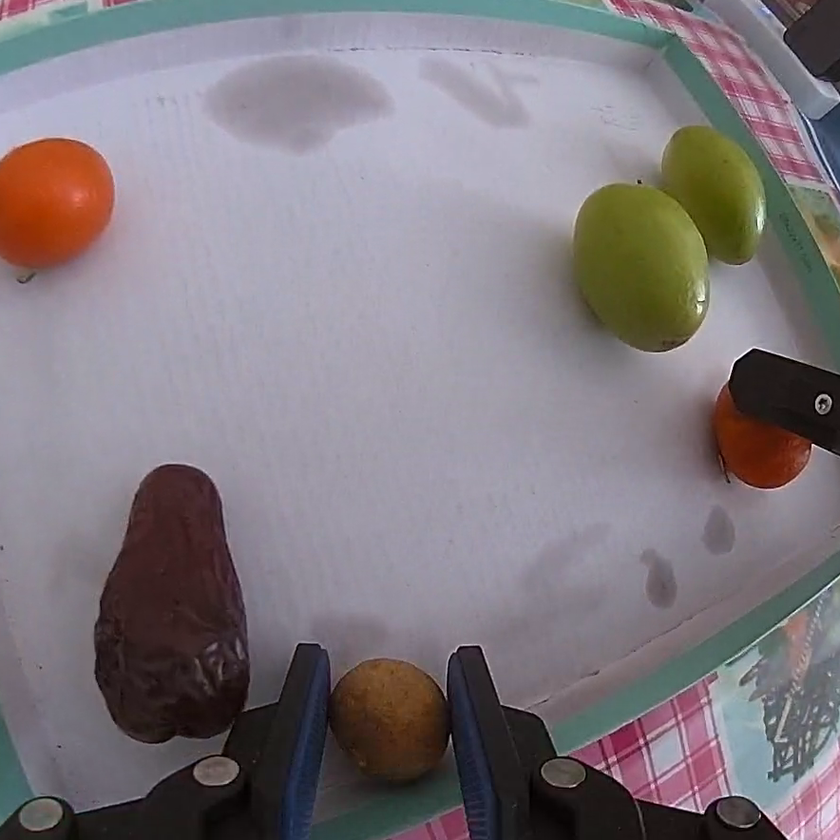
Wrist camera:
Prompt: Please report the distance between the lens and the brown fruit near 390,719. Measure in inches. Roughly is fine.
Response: 4 inches

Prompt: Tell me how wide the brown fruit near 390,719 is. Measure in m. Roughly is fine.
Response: 0.02 metres

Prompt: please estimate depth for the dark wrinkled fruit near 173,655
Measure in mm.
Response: 94 millimetres

